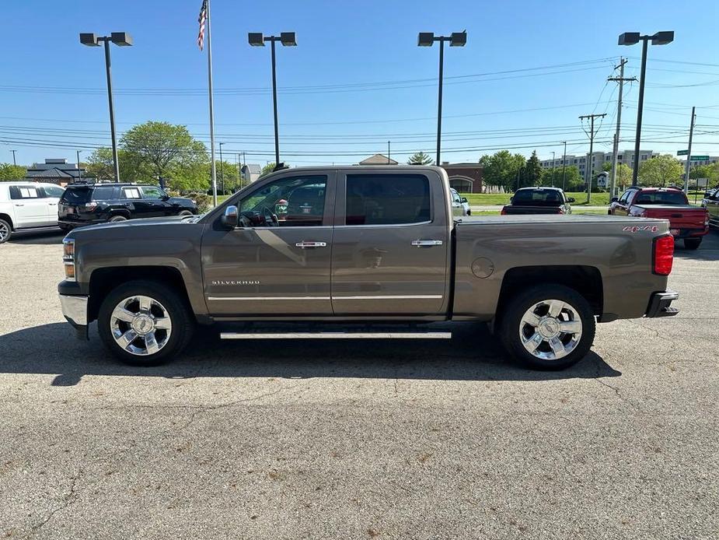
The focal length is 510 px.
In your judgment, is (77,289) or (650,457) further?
(77,289)

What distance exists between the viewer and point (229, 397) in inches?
166

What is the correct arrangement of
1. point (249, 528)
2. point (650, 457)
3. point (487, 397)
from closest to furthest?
point (249, 528)
point (650, 457)
point (487, 397)

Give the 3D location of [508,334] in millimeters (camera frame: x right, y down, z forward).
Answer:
(1398, 608, 4785)

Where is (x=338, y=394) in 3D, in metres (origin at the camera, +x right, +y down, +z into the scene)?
(-0.18, 1.04, 4.30)

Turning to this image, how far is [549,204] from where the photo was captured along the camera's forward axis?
1539 cm

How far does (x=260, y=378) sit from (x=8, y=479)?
6.67ft

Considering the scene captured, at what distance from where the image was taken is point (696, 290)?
877 centimetres

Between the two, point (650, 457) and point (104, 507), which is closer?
point (104, 507)

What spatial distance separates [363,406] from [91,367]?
278cm

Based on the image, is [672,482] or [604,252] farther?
[604,252]

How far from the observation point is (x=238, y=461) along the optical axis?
3.23m

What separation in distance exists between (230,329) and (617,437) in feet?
11.3

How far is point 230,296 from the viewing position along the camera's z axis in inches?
191

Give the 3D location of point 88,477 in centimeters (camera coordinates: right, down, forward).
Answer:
(-162, 124, 306)

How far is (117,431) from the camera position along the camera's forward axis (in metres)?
3.63

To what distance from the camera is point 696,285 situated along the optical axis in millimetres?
9203

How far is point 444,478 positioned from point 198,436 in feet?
5.61

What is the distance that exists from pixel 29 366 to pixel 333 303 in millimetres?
3024

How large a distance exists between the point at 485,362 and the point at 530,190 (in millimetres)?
12263

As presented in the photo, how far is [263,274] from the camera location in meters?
4.79

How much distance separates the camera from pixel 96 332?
622cm

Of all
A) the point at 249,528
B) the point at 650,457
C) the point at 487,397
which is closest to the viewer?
the point at 249,528
